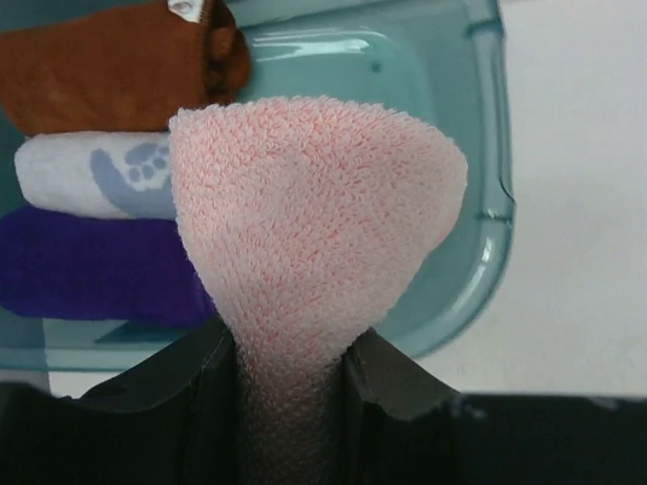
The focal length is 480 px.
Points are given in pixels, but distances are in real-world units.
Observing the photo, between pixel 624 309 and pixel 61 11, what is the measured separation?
405mm

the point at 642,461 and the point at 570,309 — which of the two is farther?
the point at 570,309

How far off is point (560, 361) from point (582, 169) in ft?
0.416

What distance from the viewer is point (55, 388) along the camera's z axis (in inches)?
13.92

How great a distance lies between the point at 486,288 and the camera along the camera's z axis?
0.245 m

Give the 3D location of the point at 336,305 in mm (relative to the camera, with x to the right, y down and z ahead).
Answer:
(3, 13, 98)

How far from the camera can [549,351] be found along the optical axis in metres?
0.318

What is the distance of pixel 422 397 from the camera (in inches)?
2.85

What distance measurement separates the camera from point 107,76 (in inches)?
11.30

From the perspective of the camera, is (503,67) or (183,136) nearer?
(183,136)

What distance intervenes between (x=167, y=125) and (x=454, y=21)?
0.185 metres

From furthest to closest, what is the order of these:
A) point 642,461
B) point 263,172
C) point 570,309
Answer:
point 570,309 > point 263,172 > point 642,461

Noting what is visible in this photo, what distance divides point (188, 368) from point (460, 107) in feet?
0.798

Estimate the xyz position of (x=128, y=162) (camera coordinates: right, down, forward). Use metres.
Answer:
(-0.118, -0.049, 0.286)

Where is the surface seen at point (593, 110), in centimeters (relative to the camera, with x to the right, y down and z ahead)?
(17.5, -8.6, 31.2)

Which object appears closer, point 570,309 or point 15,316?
point 15,316

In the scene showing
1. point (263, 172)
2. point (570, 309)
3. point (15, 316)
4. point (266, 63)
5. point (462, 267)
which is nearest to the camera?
point (263, 172)

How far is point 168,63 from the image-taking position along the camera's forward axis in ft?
0.948

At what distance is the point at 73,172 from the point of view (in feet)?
0.959

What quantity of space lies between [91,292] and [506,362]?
0.902 ft

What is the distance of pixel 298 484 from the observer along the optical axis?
0.316 ft

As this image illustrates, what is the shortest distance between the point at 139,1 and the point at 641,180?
0.339 m

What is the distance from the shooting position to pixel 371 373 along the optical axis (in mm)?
84
